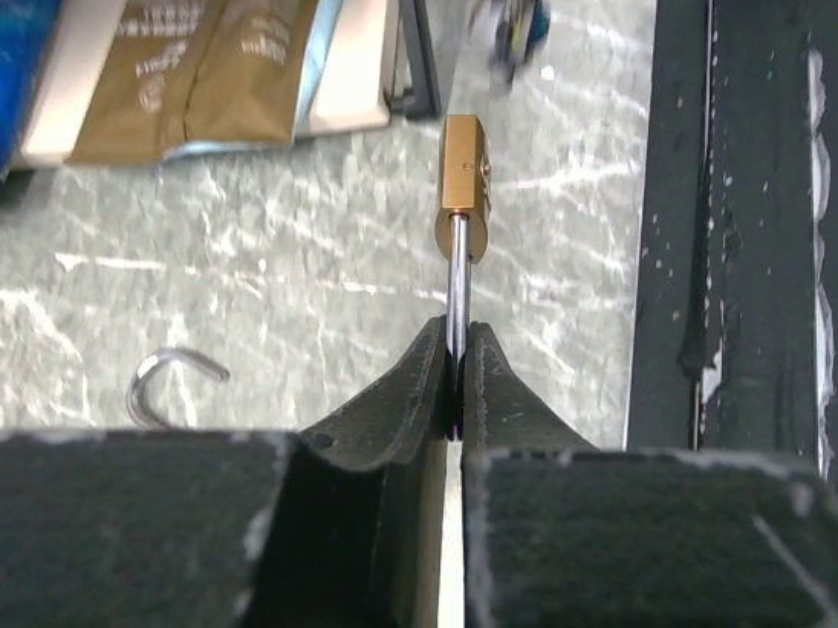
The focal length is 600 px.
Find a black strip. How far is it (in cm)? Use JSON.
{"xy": [661, 413], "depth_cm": 34.8}
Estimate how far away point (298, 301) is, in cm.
40.6
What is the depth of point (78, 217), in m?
0.460
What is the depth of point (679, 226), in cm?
38.1
